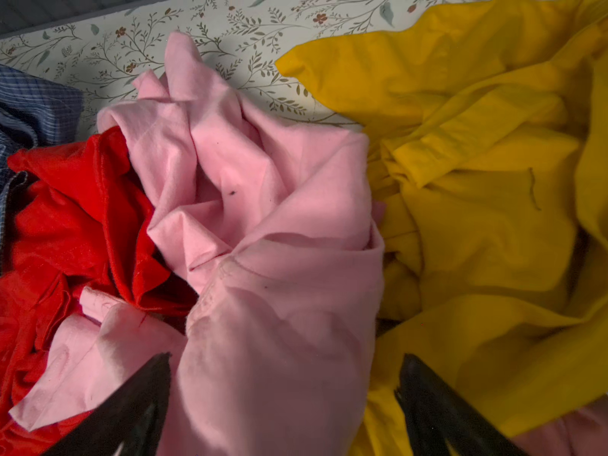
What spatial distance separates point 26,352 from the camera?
0.232 m

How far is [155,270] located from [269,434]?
11.8cm

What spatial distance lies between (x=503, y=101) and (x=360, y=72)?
132 millimetres

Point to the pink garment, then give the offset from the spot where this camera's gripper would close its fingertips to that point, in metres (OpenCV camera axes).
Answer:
[269, 220], offset (-0.011, -0.052, 0.044)

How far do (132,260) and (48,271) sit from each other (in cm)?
12.1

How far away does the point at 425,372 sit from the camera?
8.6 centimetres

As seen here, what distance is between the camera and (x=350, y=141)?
138 mm

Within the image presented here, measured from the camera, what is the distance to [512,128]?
0.155 meters

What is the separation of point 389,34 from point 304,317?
0.875 feet

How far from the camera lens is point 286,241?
131mm

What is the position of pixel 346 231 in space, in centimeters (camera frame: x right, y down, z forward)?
(1.9, 0.2, 12.5)

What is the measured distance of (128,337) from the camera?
0.152m

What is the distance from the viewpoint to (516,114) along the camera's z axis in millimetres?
157

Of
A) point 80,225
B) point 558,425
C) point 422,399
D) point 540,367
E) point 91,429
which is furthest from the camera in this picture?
point 80,225

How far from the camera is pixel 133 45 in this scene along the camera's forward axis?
338 millimetres

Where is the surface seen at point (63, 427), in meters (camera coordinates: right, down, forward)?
(-0.204, 0.158, 0.205)

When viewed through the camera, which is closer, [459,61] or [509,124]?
[509,124]

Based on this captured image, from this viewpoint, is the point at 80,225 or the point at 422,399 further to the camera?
the point at 80,225
